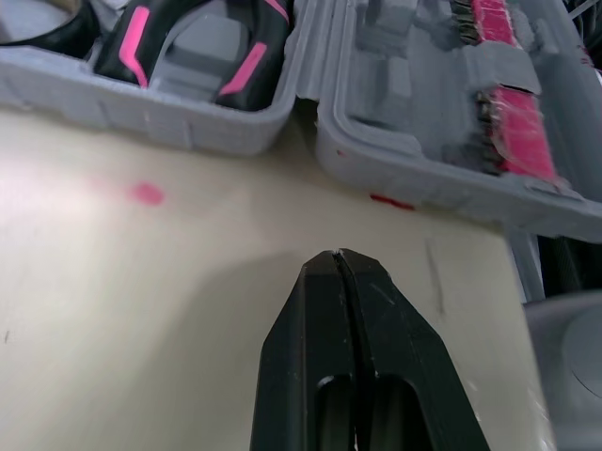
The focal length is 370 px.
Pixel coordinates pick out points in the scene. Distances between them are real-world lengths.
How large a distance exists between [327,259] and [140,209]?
0.049 meters

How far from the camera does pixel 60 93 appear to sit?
0.286 ft

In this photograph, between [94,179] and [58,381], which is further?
[94,179]

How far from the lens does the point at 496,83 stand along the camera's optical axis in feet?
0.430

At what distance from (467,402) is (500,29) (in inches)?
6.27

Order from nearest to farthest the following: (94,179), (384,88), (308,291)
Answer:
(308,291), (94,179), (384,88)

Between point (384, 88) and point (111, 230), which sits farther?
point (384, 88)

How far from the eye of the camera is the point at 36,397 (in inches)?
2.79

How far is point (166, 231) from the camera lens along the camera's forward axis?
3.62 inches

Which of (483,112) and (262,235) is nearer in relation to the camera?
(262,235)

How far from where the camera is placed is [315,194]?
10.6 centimetres

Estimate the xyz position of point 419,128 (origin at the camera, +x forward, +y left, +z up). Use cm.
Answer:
(12.5, -3.9, 3.4)

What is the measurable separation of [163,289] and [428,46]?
5.49 inches

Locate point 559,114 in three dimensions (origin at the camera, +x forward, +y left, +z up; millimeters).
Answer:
(145, -101, 46)

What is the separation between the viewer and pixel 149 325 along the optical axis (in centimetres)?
8.1

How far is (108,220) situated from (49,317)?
0.025 m

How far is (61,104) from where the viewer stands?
9.1 centimetres

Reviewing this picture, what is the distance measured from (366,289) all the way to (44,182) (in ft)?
0.274

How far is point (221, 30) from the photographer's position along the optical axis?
11.6 cm

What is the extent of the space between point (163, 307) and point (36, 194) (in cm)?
4.3

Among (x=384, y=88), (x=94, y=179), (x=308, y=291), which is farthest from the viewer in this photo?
(x=384, y=88)

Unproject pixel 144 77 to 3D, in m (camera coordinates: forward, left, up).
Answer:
(0.096, 0.043, 0.040)

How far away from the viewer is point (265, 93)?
103 mm
